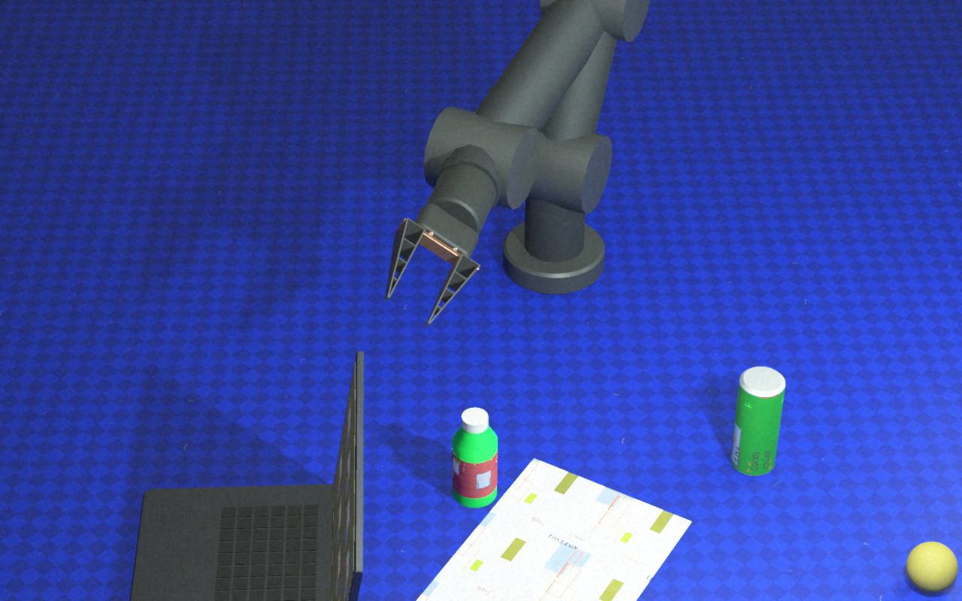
I'm about to grab the can. How wide is it in centimeters? Tell me briefly.
=> 5 cm
Measure the width of the bottle from the image. I need it in centimeters. Answer in a sentence.
=> It measures about 5 cm.
